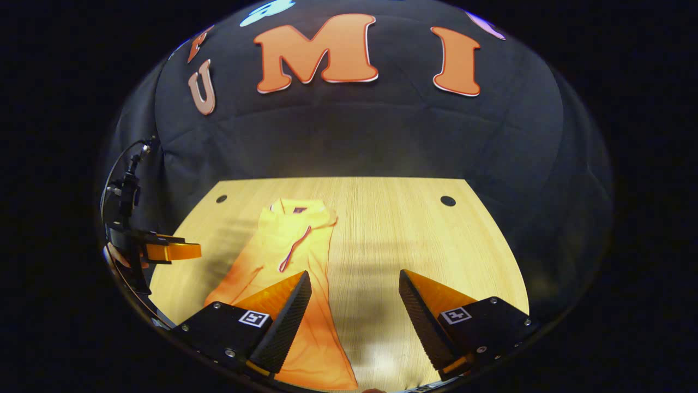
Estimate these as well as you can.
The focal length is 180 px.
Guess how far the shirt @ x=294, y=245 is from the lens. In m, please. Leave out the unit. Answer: 0.391
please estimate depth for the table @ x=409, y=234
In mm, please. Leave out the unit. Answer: 421
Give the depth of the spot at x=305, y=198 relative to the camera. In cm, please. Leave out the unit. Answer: 58.0
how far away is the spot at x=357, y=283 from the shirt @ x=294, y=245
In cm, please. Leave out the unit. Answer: 17.7
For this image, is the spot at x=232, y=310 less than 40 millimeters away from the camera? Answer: no
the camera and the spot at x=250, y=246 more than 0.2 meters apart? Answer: yes
